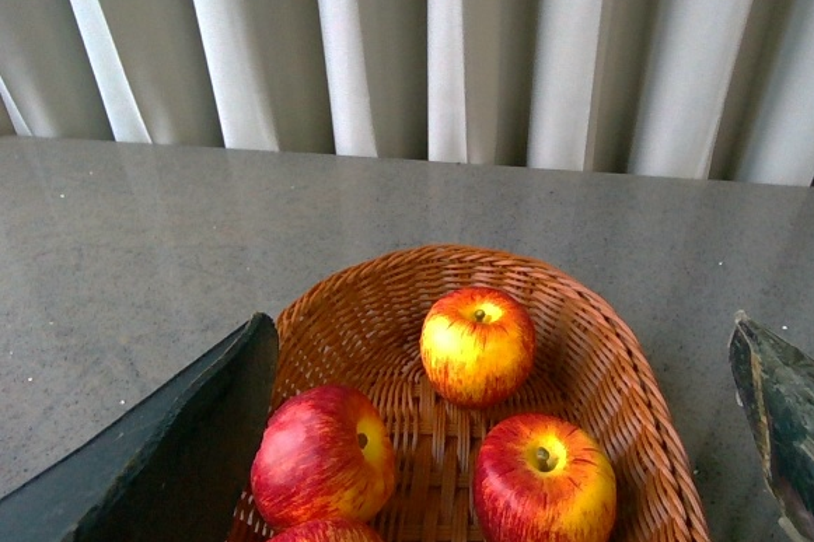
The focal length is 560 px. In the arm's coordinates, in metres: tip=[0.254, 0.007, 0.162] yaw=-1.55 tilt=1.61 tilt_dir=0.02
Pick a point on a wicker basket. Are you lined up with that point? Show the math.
Wicker basket: pixel (638, 398)
Where the gripper would land if lowered vertically: below the picture
Error right in the picture: about 0.099 m
Error up in the picture: about 0.142 m
Picture right, in the arm's axes = (cos(yaw), sin(yaw)) = (cos(-1.55), sin(-1.55)) = (0.021, -1.000)
Picture up, in the arm's axes = (-sin(yaw), cos(yaw)) = (1.000, 0.021)
Move = error right * picture right + error up * picture up = 0.099 * (0.021, -1.000) + 0.142 * (1.000, 0.021) = (0.144, -0.096) m
Goal = tip + move = (0.254, 0.007) + (0.144, -0.096) = (0.398, -0.089) m
Length of the move = sqrt(0.144^2 + (-0.096)^2) = 0.173 m
Lined up (within 0.02 m)? 0.173 >= 0.02, so no
